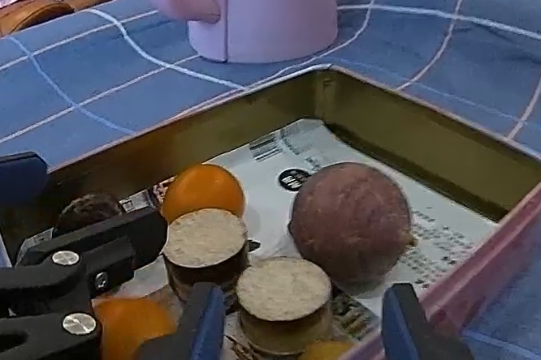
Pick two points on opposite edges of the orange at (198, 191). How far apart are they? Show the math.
Real size ~ 3.4 cm
Edge pixels: (165, 194), (241, 188)
Size in the image = sqrt((241 - 165)**2 + (194 - 188)**2) = 76 px
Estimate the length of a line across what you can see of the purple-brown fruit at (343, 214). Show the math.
Real size ~ 4.6 cm
Edge pixels: (304, 184), (399, 258)
Size in the image = sqrt((399 - 304)**2 + (258 - 184)**2) = 120 px
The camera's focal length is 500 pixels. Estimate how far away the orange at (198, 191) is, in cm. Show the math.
Depth = focal length * real size / size in the image = 500 * 3.4 / 76 = 22.4 cm
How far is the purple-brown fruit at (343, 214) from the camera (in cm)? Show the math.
Depth = focal length * real size / size in the image = 500 * 4.6 / 120 = 19.2 cm
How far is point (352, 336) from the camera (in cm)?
18.2
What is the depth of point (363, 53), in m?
0.419
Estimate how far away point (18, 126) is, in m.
0.321
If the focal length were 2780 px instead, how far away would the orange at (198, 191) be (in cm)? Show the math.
Depth = focal length * real size / size in the image = 2780 * 3.4 / 76 = 124.4 cm
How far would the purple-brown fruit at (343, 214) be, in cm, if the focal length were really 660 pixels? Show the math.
Depth = focal length * real size / size in the image = 660 * 4.6 / 120 = 25.3 cm
